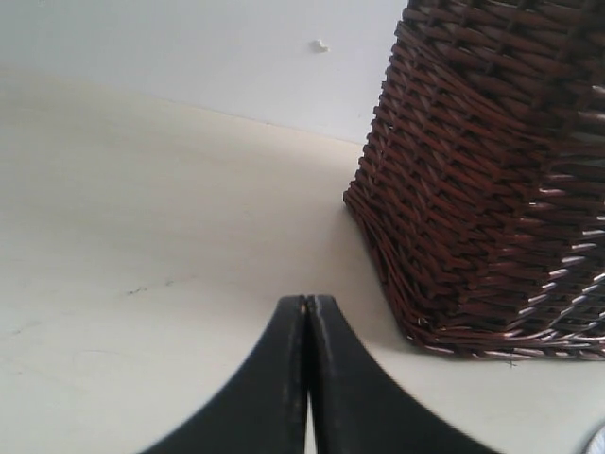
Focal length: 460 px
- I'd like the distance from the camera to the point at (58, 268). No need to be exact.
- about 350 millimeters
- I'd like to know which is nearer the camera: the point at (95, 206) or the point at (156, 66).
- the point at (95, 206)
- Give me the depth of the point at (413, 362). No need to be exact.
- about 369 millimeters
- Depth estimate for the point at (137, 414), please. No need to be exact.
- about 276 millimeters
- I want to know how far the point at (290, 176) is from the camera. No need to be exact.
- about 564 millimeters
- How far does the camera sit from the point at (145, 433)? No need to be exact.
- about 269 millimeters
